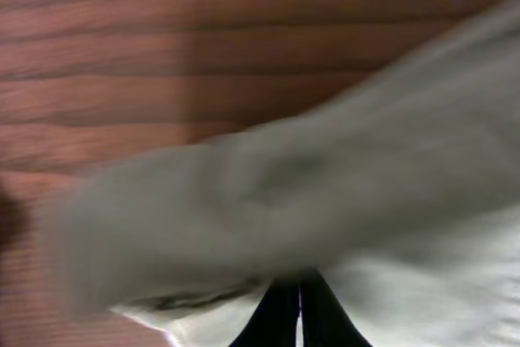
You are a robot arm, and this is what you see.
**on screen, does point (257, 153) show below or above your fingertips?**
above

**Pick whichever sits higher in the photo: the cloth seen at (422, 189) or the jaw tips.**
the cloth seen at (422, 189)

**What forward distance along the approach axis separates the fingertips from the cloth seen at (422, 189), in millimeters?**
24

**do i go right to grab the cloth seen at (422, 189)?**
yes

